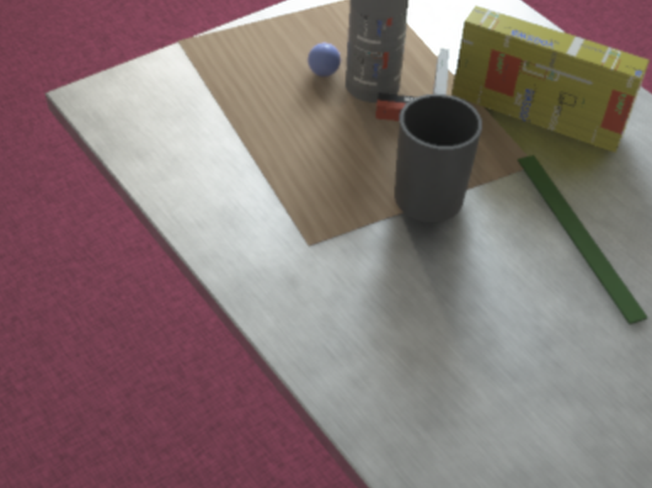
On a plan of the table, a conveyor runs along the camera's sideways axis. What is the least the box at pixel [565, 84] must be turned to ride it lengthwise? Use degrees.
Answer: 27
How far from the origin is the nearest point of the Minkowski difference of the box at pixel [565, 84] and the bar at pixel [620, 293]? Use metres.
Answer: 0.055
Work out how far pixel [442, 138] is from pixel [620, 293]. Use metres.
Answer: 0.255
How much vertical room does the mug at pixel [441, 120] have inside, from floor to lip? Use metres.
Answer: 0.112
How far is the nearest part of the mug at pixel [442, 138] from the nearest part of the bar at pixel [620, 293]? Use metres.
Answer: 0.084
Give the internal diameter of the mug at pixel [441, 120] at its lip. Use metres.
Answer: 0.079
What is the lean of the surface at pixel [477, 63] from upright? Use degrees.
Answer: 0
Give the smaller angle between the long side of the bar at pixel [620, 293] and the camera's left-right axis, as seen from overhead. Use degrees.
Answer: 71
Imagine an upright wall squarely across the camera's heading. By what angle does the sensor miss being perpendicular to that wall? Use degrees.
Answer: 41
